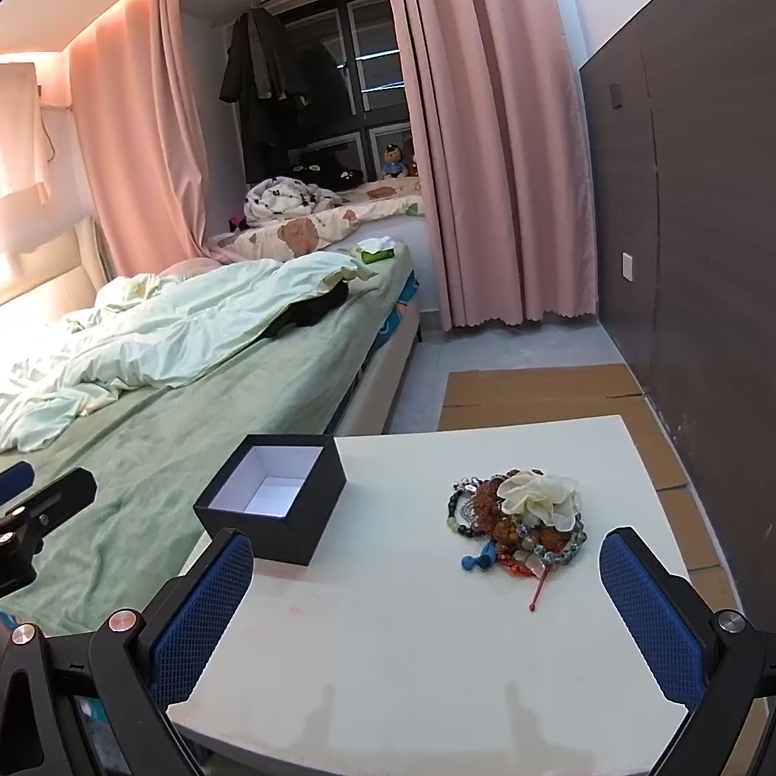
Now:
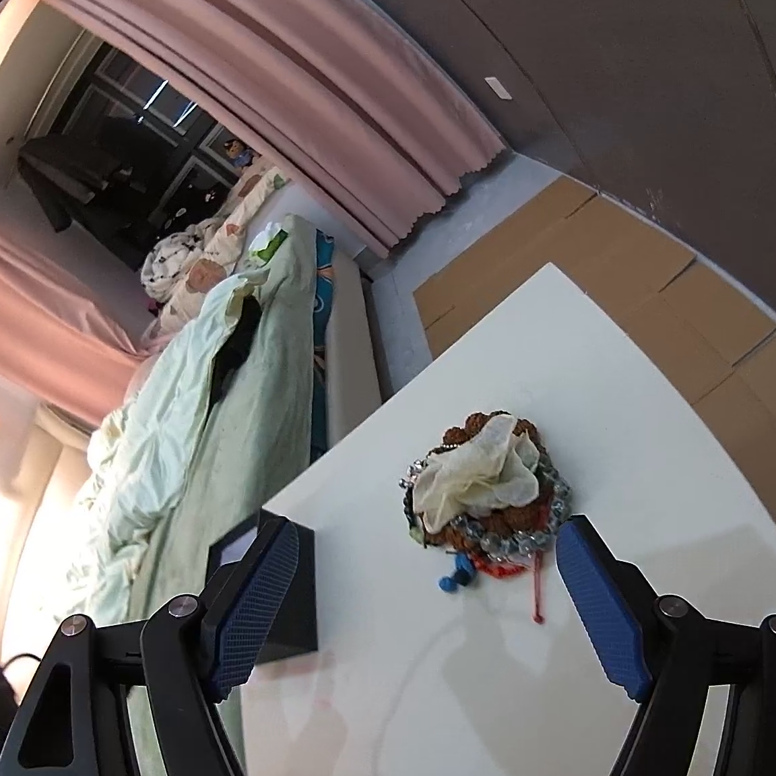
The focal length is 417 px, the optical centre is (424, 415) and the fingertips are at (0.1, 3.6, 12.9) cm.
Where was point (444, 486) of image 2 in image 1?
[529, 490]
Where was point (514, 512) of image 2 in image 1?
[550, 533]
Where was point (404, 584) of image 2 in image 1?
[419, 552]
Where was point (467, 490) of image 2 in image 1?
[537, 502]
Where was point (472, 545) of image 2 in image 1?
[515, 539]
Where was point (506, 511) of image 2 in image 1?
[546, 530]
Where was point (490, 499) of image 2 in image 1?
[544, 516]
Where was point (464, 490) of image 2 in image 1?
[535, 501]
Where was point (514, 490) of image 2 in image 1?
[560, 520]
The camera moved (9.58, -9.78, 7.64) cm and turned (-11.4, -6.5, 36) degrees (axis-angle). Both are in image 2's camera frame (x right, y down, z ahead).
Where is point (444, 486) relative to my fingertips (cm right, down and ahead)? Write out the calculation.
In image 1: (529, 490)
Lens distortion: small
Without the rotation = (529, 490) rotated by (11.4, 6.5, -36) degrees = (578, 319)
Disparity in y = 319 − 486 = -167 px
Pixels from centre = 319 − 415 = -96 px
Depth = (focal length × move down − pixels from centre × move ahead) ÷ disparity = (417 × (-9.78) − (-96) × 7.64) ÷ (-167) = (-4078.26 − (-733.44)) ÷ (-167) = -3344.82 ÷ (-167) = 20.0 cm
Right of the camera = (x − centre x) × depth ÷ focal length = (444 − 424) × 20.0 ÷ 417 = 1.0 cm
Down from the camera = (y − centre y) × depth ÷ focal length = (486 − 415) × 20.0 ÷ 417 = 3.4 cm
Offset = (right, down, depth) − fingertips = (1.0, 3.4, 20.0) − (0.1, 3.6, 12.9) = (0.9, -0.2, 7.1) cm
Between the fingers? no
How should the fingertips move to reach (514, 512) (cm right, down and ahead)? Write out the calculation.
In image 1: (550, 533)
Lens distortion: small
Without the rotation = (550, 533) rotated by (11.4, 6.5, -36) degrees = (620, 343)
Disparity in y = 343 − 512 = -169 px
Pixels from centre = 343 − 415 = -72 px
Depth = (focal length × move down − pixels from centre × move ahead) ÷ disparity = (417 × (-9.78) − (-72) × 7.64) ÷ (-169) = (-4078.26 − (-550.08)) ÷ (-169) = -3528.18 ÷ (-169) = 20.9 cm
Right of the camera ≈ 4.7 cm
Down from the camera ≈ 5.1 cm
Offset = (right, down, depth) − fingertips = (4.7, 5.1, 20.9) − (0.1, 3.6, 12.9) = (4.6, 1.5, 8.0) cm
Between the fingers? no
